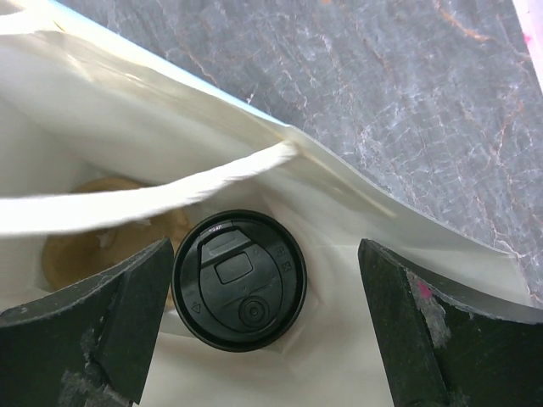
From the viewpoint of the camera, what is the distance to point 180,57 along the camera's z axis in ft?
1.16

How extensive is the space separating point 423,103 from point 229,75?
23.5 centimetres

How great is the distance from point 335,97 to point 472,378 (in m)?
0.35

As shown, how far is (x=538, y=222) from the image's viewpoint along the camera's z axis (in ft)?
1.34

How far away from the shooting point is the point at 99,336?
0.285 ft

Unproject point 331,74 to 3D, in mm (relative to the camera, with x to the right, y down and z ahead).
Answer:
(71, -151, 383)

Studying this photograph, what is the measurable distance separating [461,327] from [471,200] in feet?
1.25

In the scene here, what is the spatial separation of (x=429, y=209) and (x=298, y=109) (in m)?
0.19

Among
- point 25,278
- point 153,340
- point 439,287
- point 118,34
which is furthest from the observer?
point 118,34

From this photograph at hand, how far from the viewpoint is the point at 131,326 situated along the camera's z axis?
0.10 meters

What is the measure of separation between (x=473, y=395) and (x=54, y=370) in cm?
9.0

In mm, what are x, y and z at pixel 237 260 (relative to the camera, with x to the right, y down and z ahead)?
(-20, 34, 199)

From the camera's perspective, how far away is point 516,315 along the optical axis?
6.9 cm

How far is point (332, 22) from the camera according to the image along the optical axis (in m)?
0.39

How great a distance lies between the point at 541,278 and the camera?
0.40 metres

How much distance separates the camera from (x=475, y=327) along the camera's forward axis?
68 mm

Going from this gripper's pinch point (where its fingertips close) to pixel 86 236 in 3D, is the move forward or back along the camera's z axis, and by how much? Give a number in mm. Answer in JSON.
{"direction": "forward", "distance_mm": 138}

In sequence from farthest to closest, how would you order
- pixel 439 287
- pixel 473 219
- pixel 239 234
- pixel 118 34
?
1. pixel 473 219
2. pixel 118 34
3. pixel 239 234
4. pixel 439 287

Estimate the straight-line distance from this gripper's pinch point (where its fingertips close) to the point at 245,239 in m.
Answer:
0.05

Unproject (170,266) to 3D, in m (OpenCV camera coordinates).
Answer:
(-0.045, 0.028, 0.149)

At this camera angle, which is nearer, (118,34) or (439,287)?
(439,287)

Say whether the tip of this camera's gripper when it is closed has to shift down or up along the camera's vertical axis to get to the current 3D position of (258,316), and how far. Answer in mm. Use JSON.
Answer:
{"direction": "down", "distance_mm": 47}

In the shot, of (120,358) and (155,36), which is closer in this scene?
(120,358)

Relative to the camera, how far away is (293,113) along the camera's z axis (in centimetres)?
36.9

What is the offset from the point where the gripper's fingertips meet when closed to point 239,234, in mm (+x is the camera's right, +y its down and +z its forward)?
(-16, -3, 49)

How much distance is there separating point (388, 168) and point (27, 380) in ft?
1.23

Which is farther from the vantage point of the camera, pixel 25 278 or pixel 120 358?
pixel 25 278
